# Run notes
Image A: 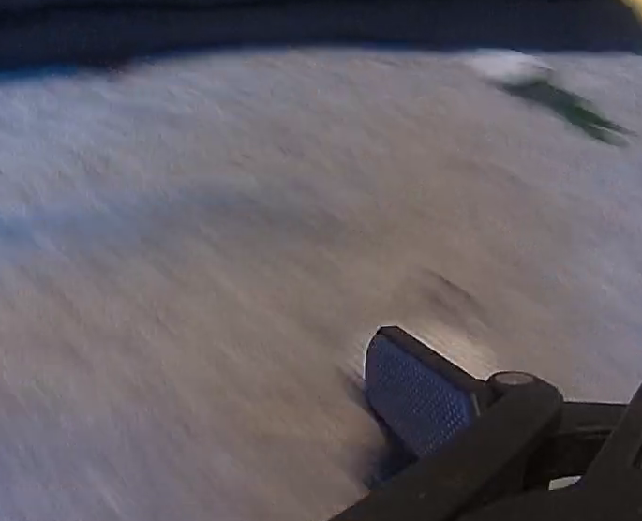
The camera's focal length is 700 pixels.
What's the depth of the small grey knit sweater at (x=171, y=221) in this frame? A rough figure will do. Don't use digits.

one hundred seventy-seven millimetres

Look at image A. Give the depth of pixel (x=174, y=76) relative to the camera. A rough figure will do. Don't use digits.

two hundred sixteen millimetres

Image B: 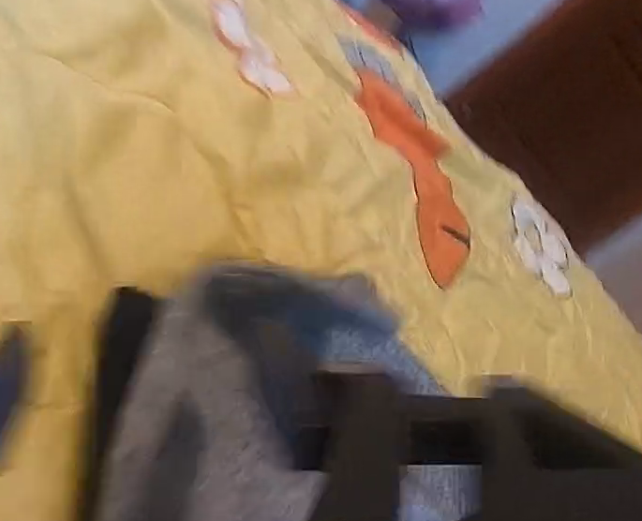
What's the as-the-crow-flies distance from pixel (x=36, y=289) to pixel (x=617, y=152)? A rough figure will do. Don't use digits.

two thousand five hundred twenty-one millimetres

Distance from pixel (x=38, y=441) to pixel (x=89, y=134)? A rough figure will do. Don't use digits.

one hundred ten millimetres

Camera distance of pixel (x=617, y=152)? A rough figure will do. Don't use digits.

two thousand three hundred eighty-six millimetres

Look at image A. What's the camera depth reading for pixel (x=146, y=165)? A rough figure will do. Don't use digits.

one hundred eighty-eight millimetres

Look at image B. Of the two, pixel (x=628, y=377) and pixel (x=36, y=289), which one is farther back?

pixel (x=628, y=377)

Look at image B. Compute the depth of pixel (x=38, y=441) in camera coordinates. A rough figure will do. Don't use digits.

one hundred sixty-six millimetres

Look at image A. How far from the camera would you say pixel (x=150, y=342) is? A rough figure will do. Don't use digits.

one hundred fifty-two millimetres

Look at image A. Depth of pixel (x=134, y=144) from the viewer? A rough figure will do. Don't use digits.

one hundred ninety-three millimetres

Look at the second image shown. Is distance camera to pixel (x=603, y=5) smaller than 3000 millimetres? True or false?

true

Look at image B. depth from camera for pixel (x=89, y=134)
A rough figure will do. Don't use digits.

two hundred twenty-seven millimetres

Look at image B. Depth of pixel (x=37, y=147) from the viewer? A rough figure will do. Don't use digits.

two hundred nine millimetres

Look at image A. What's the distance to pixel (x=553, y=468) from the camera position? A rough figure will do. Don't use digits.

ninety-eight millimetres

